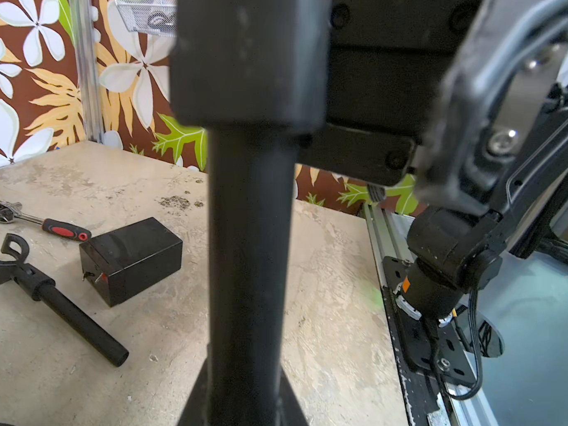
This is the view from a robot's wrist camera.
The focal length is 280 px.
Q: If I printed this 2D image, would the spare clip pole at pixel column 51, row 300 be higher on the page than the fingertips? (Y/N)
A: Y
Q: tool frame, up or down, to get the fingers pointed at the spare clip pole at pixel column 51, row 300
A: Down
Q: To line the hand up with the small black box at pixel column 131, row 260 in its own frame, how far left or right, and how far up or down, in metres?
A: Left: 0.127 metres; down: 0.096 metres
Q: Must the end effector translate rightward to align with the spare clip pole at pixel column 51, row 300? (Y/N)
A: N
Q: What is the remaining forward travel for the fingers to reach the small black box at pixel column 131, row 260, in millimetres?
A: Approximately 198 millimetres
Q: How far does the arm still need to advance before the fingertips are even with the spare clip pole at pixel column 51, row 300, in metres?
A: Approximately 0.154 metres
